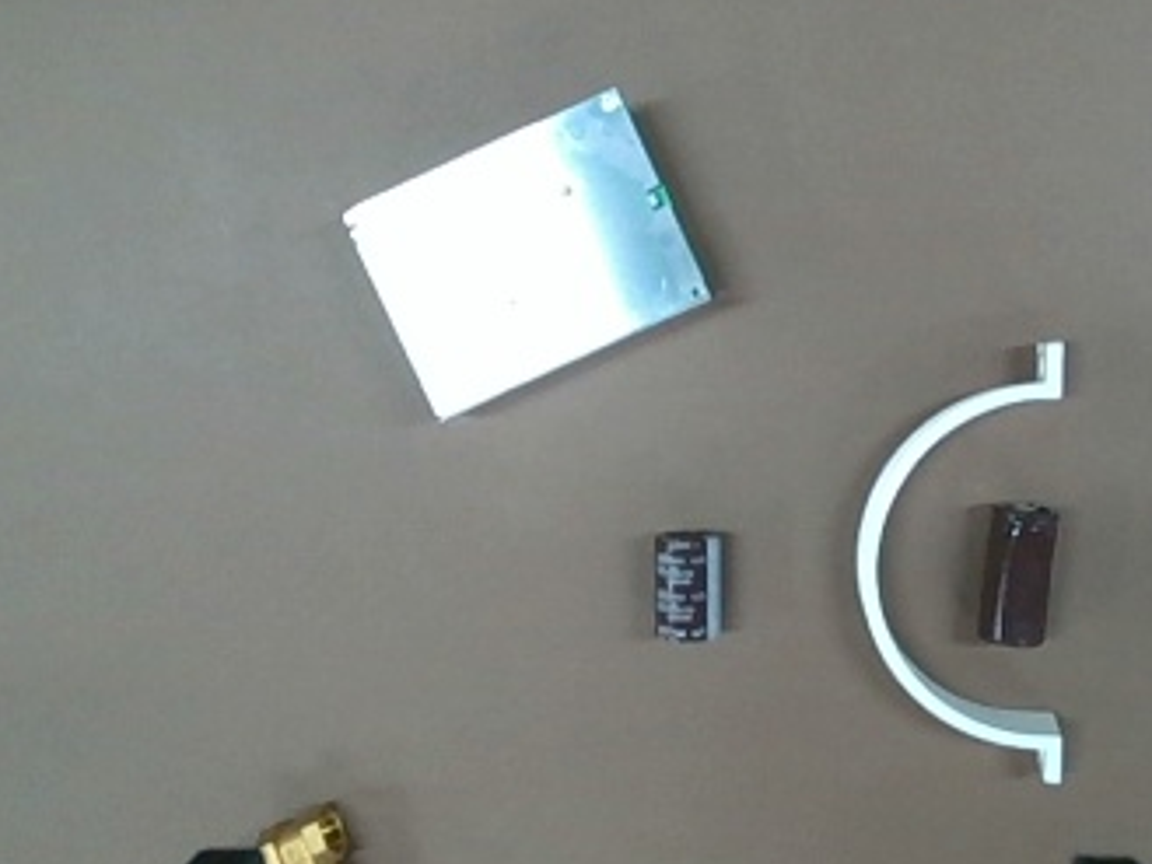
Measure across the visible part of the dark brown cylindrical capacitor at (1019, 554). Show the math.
Actual size ≈ 6.4 cm
Edge pixels: (1008, 646), (1026, 503)
Size in pixels = √((1026 - 1008)² + (646 - 503)²) = 144 px
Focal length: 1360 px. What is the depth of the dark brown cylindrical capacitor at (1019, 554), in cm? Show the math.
Depth = focal length × actual size / size in pixels = 1360 × 6.4 / 144 = 60.4 cm
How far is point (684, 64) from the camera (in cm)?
61.0
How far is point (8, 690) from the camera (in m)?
0.639
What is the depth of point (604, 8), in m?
0.608
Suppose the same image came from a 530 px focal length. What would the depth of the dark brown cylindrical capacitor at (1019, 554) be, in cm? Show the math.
Depth = focal length × actual size / size in pixels = 530 × 6.4 / 144 = 23.6 cm
